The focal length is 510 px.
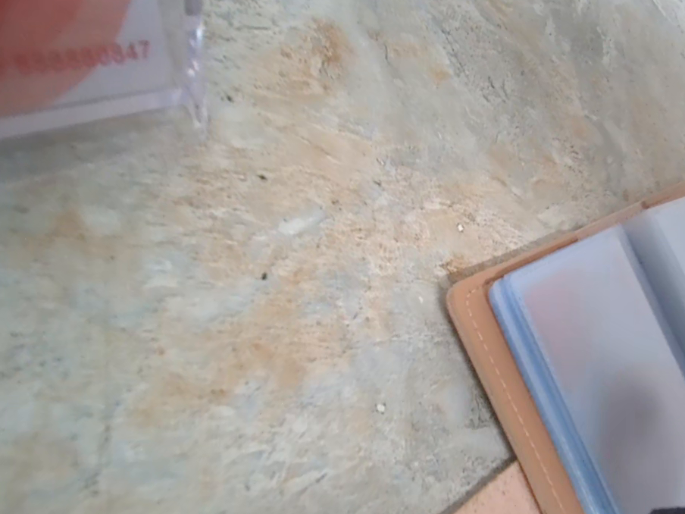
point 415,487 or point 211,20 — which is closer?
point 415,487

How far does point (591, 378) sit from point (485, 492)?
0.143 feet

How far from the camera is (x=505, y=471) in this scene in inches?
4.36

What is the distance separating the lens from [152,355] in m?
0.094

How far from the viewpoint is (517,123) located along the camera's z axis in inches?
6.43

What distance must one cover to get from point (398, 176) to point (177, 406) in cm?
7.4

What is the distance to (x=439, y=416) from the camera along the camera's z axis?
112mm

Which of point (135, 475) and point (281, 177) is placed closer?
point (135, 475)

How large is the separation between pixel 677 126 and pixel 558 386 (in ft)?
0.529

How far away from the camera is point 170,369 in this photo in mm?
94

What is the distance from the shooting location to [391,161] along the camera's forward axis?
5.34 inches

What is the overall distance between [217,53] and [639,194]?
0.498 feet

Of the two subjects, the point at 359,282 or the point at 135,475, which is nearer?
the point at 135,475

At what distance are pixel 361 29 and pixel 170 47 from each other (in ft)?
0.196

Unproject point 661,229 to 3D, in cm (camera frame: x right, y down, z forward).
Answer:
(11.3, -0.9, 16.4)

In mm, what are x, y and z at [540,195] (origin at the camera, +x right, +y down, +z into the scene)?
(64, -18, 156)

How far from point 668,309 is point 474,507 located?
0.098 metres

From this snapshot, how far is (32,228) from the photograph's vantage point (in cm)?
9.3

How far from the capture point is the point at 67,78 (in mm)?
97

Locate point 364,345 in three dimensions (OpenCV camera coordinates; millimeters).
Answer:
(5, 19, 112)

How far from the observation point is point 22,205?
0.094 metres
